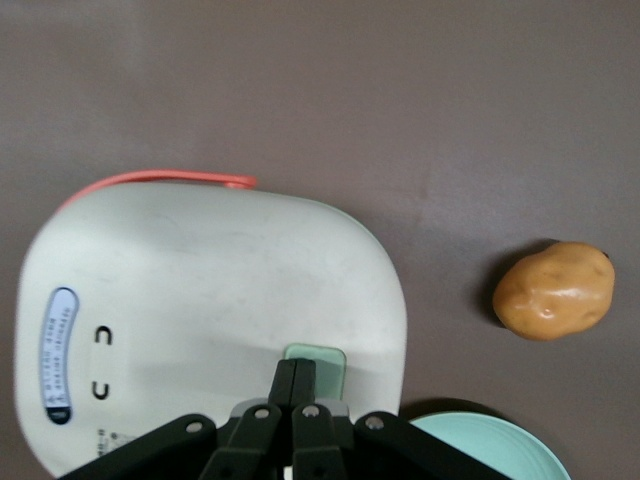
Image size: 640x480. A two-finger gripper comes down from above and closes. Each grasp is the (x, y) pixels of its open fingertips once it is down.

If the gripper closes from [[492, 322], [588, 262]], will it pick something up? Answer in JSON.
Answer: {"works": false, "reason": "finger_hits_object"}

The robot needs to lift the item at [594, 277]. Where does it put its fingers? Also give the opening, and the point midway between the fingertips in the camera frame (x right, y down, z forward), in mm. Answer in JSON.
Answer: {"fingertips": [[525, 242], [568, 338]], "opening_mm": 86, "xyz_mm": [179, 40, 309]}

